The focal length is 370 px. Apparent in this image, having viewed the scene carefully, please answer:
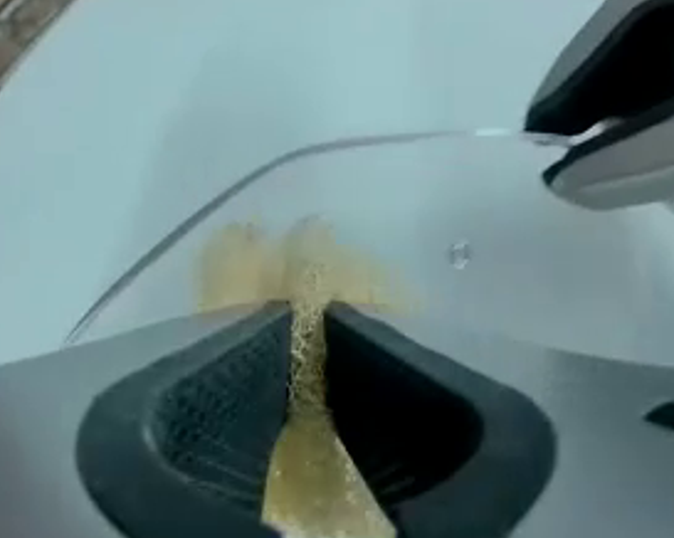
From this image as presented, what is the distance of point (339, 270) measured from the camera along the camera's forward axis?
0.140 metres

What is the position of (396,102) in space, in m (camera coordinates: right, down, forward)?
(0.041, -0.106, 0.225)

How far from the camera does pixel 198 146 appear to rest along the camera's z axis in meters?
0.217

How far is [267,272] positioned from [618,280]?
0.618 ft

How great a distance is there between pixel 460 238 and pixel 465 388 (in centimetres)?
14.2

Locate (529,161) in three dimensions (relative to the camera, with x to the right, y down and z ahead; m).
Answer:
(0.120, -0.058, 0.213)

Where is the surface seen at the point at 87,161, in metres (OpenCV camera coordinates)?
(-0.168, -0.061, 0.213)

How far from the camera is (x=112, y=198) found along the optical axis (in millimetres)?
207

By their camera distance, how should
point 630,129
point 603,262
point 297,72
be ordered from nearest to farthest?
point 630,129
point 603,262
point 297,72

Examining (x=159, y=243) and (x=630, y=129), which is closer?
(x=630, y=129)

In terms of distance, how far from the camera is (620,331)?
0.609 feet

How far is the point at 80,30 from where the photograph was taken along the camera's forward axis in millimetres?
246

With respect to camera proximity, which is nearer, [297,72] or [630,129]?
[630,129]

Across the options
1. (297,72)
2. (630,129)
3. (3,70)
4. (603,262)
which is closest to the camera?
(630,129)

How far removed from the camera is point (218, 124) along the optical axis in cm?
22.1

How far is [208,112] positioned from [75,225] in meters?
0.114

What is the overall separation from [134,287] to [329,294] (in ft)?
0.405

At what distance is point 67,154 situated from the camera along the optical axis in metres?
0.214

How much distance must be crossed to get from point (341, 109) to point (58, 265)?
204 mm

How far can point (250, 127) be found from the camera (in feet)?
0.725

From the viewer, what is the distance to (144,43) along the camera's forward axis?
0.785 ft

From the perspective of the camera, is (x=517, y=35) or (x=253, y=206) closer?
(x=253, y=206)

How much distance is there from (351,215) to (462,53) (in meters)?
0.155
